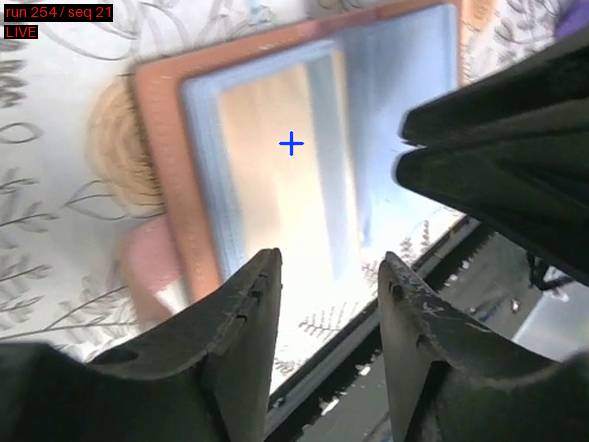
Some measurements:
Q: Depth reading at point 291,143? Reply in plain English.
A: Relative to the camera, point 291,143 sits at a depth of 17.0cm.
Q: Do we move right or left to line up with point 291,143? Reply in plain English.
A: Point 291,143 is positioned to the gripper's left.
